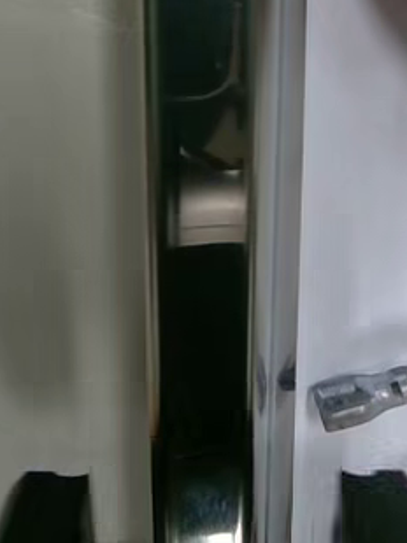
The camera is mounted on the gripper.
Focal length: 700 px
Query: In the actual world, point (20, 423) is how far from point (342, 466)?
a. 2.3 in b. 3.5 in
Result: a
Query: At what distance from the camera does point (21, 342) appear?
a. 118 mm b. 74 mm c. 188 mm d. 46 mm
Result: a
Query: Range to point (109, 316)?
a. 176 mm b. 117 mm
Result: b
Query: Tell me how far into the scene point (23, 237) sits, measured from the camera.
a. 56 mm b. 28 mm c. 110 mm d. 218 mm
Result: c
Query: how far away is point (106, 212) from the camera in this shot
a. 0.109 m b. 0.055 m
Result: a
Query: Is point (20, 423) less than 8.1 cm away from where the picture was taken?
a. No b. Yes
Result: a
